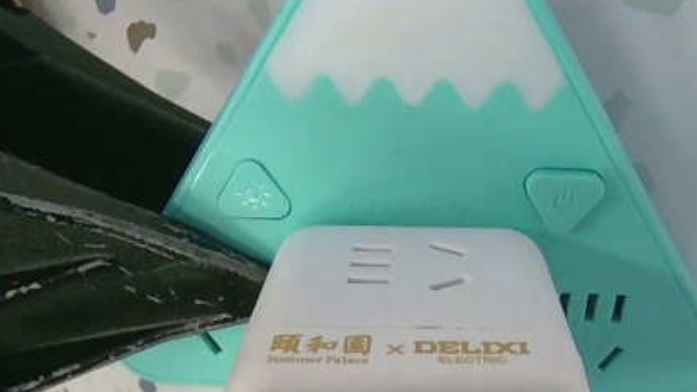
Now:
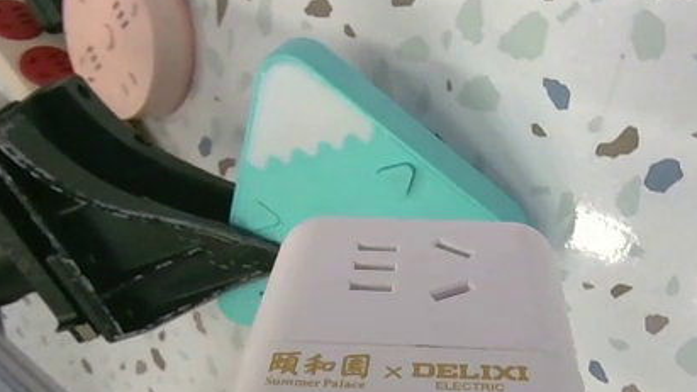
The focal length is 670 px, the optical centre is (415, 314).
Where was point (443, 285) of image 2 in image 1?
moved
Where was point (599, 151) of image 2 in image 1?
out of view
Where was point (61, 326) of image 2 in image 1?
out of view
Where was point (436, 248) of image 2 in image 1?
moved
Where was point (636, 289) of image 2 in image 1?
out of view
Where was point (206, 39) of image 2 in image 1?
out of view
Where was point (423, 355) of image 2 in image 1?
moved
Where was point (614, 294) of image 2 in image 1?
out of view
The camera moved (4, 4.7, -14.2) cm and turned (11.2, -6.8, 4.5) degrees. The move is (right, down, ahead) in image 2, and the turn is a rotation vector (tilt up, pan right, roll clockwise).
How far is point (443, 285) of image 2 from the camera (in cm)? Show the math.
In image 1: it moved, so can't triangulate
Depth by eye ~ 11.7 cm
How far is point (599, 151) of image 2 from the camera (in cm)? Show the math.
In image 1: out of view, so can't triangulate
Depth by eye ~ 28.0 cm
